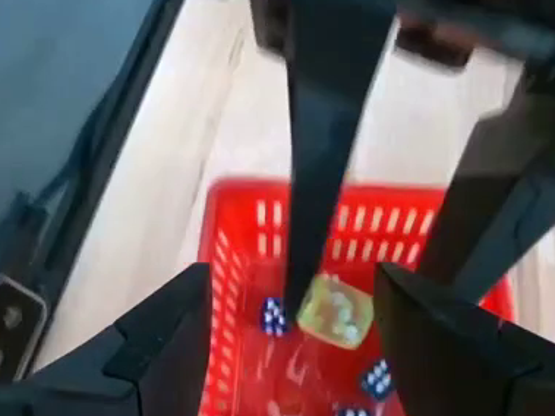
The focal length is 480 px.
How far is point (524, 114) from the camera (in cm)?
11.6
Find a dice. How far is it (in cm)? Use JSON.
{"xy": [377, 378], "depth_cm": 19.8}
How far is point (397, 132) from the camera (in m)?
0.275
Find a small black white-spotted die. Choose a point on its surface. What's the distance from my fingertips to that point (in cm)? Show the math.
Where the fingertips would meet: pixel (300, 278), depth ≈ 10.9 cm
Small black white-spotted die: pixel (271, 308), depth ≈ 21.4 cm
Forward = object depth − fingertip depth = 21.4 − 10.9 = 10.5 cm
Right of the fingertips ≈ -0.3 cm
Down from the fingertips ≈ 3.2 cm
Distance = √(forward² + right² + down²) = √(10.5² + (-0.3)² + 3.2²) = 11.0 cm
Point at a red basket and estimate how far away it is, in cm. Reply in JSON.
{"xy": [281, 381], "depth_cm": 21.0}
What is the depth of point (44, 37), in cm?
146.3
